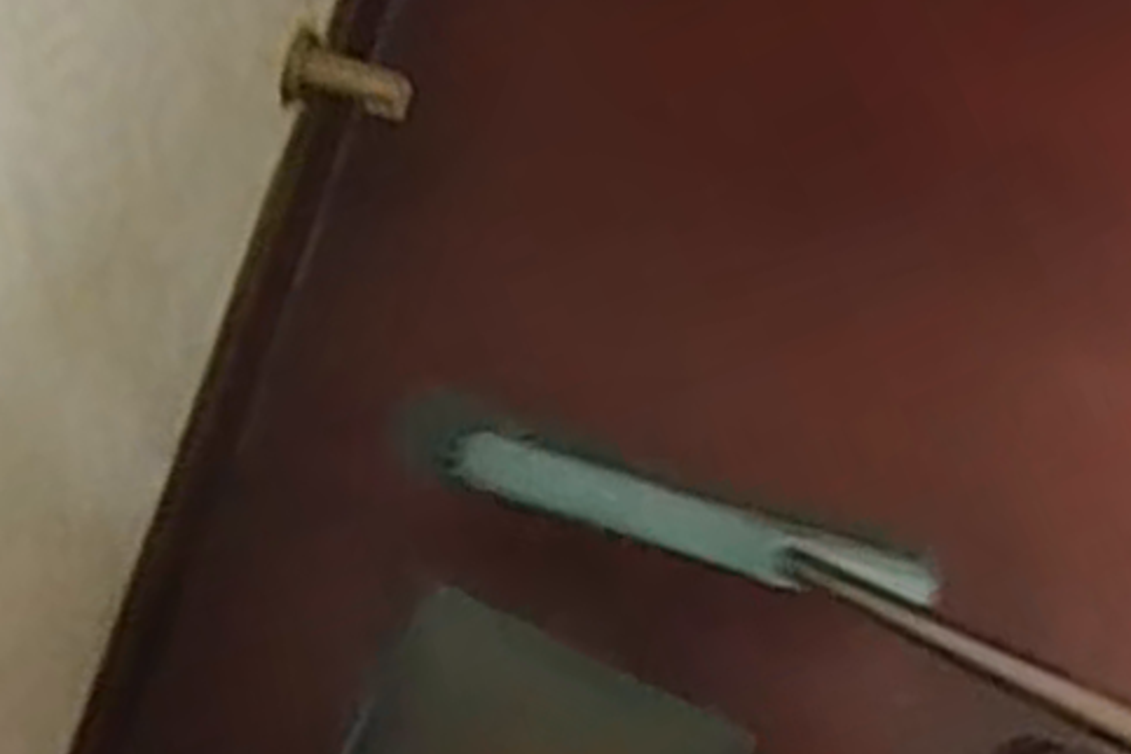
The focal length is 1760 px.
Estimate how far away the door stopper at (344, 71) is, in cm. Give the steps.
Edge pixels: (279, 67), (414, 88)
Actual span: about 8.9 cm
Span in pixels = sqrt((414 - 279)^2 + (88 - 67)^2) = 137 px
Distance = focal length * actual span / span in pixels = 1760 * 8.9 / 137 = 114.3 cm
